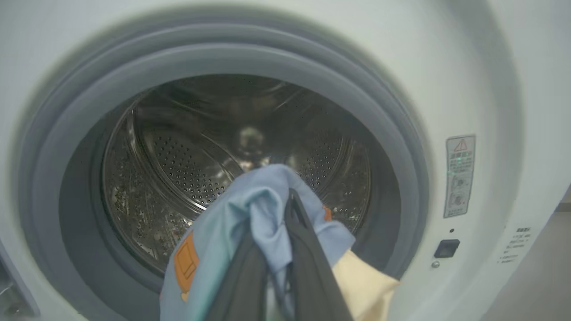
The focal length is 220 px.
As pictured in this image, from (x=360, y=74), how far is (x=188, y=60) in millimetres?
101

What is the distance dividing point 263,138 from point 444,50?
0.392 m

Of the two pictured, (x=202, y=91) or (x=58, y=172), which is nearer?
(x=58, y=172)

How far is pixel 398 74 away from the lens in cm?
14.0

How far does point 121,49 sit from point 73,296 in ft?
0.684

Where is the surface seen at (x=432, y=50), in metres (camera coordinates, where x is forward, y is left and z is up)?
(0.134, -0.092, 0.077)

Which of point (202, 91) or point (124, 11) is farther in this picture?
point (202, 91)

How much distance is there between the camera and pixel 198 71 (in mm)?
122

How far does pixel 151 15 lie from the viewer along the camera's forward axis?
109 millimetres

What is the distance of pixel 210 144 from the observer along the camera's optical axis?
494 millimetres

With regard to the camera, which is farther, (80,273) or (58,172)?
(80,273)

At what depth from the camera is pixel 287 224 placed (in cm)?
7.8

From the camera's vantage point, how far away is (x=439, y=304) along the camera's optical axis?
0.802 ft

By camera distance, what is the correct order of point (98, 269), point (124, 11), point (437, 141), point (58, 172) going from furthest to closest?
1. point (98, 269)
2. point (437, 141)
3. point (58, 172)
4. point (124, 11)

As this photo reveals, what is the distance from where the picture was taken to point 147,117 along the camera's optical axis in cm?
44.4

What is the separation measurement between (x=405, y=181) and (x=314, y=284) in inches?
5.74

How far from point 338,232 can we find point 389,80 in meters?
0.107

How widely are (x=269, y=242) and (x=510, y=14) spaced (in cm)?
18.1

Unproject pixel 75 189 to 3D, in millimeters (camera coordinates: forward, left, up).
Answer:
(170, 172, -14)

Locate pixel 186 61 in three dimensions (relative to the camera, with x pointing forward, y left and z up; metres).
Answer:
(0.118, 0.055, 0.061)

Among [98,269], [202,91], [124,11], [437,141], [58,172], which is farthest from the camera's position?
[202,91]

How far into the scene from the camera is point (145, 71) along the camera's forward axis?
0.385 feet

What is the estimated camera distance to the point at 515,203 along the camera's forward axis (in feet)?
0.595
